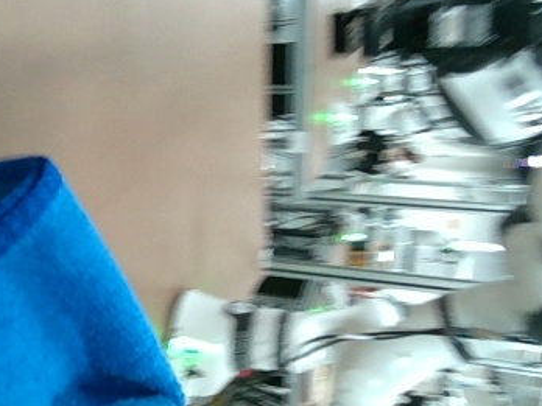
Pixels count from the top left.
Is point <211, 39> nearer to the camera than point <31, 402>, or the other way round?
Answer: point <31, 402>
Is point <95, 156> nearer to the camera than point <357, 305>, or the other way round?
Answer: point <95, 156>
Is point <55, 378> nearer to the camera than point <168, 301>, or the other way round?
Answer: point <55, 378>
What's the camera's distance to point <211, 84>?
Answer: approximately 1158 millimeters
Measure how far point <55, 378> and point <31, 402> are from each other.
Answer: approximately 9 millimeters
